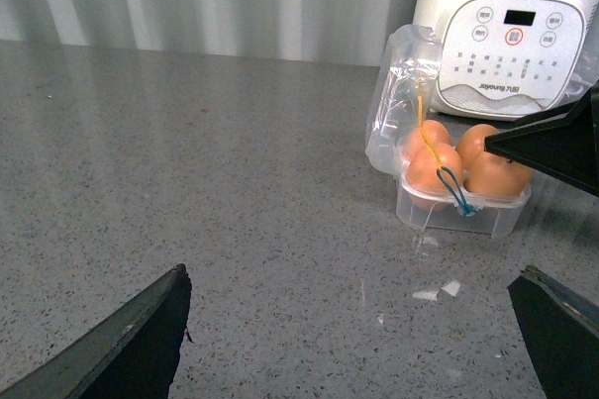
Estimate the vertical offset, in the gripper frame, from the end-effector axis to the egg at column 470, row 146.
It's 6.0 cm down in the gripper's frame.
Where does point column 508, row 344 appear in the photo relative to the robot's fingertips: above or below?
Point column 508, row 344 appears below the robot's fingertips in the photo.
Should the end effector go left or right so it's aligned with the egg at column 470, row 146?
The egg at column 470, row 146? right.
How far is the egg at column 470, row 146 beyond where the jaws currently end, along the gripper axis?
23.2 cm more.
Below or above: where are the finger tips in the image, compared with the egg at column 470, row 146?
In the image, the finger tips are below the egg at column 470, row 146.
